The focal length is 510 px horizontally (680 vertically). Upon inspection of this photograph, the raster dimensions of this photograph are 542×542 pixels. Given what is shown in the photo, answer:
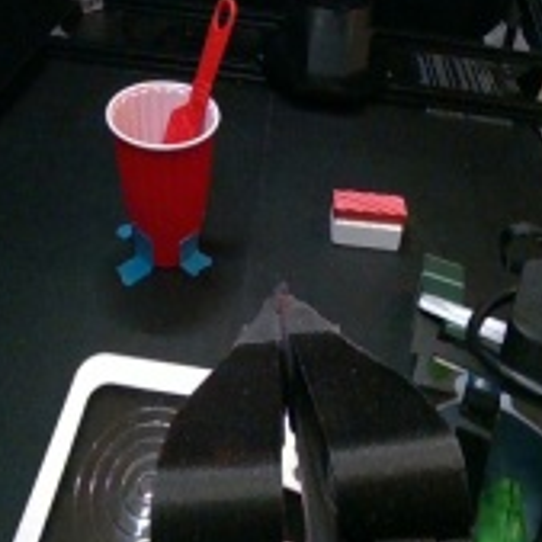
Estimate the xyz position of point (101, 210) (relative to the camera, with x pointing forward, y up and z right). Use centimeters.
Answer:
(54.4, 5.0, -18.5)

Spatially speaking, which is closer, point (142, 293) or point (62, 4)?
point (142, 293)

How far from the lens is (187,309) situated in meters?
0.47

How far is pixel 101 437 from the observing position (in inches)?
14.75

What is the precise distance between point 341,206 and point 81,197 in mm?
285

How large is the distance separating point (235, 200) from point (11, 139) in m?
0.29

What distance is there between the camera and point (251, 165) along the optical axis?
2.006 feet

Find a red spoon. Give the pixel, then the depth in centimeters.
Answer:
(197, 107), 46.6 centimeters

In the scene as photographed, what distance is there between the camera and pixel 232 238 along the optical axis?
530 mm

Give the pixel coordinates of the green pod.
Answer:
(517, 521)

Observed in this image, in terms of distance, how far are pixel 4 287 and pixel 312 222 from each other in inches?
12.28

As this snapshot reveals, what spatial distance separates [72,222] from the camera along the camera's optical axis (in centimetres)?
52.7

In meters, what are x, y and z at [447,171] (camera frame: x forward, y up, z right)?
(0.634, 0.095, 0.224)

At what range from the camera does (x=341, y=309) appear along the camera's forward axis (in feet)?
1.58

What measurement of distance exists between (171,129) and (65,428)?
0.23 meters

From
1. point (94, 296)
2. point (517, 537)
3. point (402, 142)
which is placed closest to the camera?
point (517, 537)

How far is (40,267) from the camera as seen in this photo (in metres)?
0.49

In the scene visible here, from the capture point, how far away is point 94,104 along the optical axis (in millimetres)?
673

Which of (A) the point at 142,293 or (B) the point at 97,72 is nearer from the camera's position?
(A) the point at 142,293
